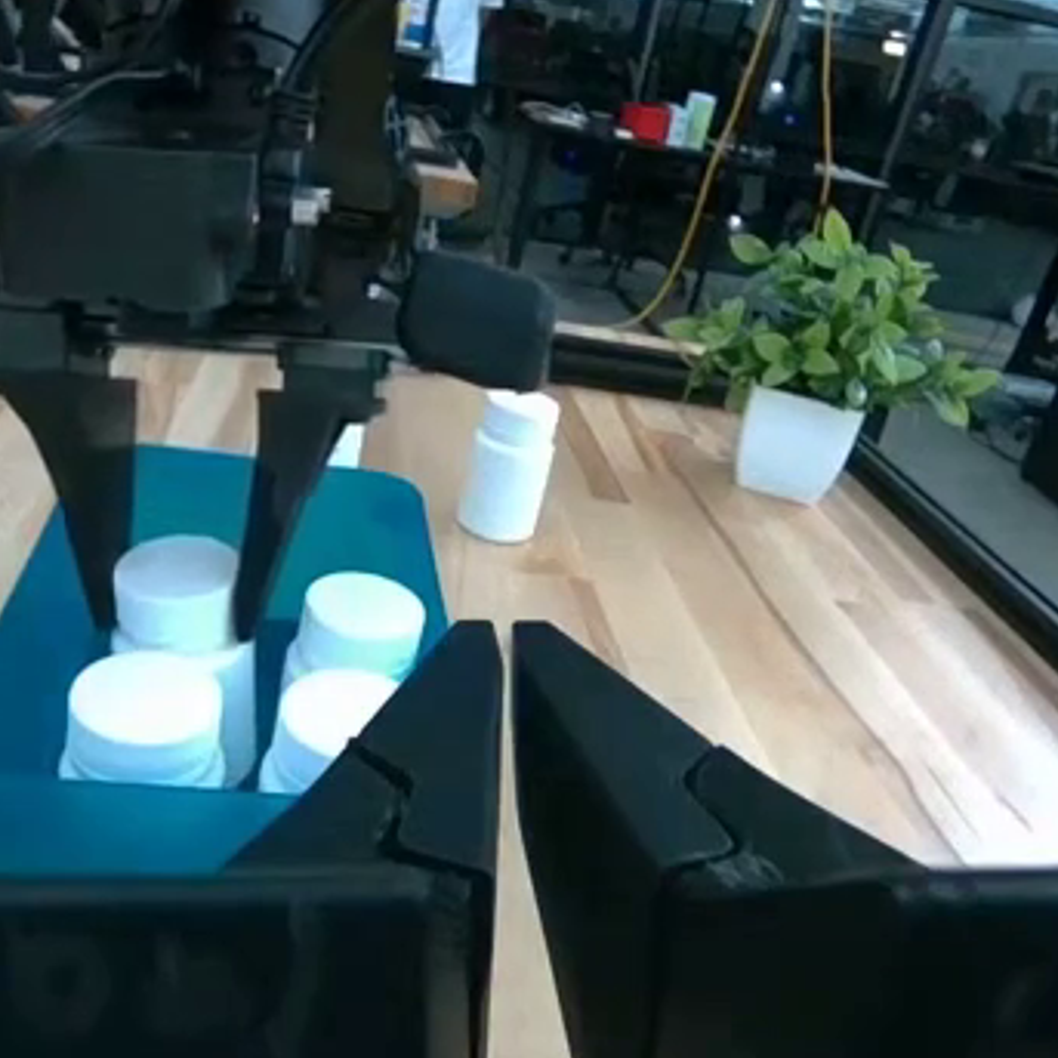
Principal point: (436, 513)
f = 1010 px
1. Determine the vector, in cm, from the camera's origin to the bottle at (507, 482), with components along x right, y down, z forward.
(3.8, -1.2, 48.8)
